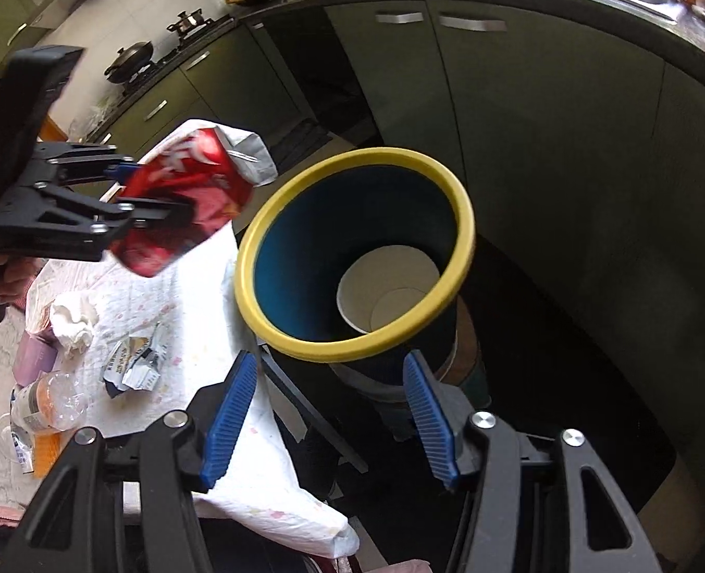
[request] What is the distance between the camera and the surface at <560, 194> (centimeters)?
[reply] 47.4 cm
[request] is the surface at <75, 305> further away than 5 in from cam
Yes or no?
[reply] Yes
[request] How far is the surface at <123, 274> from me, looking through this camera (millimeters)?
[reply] 323 mm
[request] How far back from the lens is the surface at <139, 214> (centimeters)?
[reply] 15.2 cm
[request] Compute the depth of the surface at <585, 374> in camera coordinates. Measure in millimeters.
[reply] 650 mm
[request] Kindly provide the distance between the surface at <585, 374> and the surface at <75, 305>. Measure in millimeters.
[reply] 1040 mm
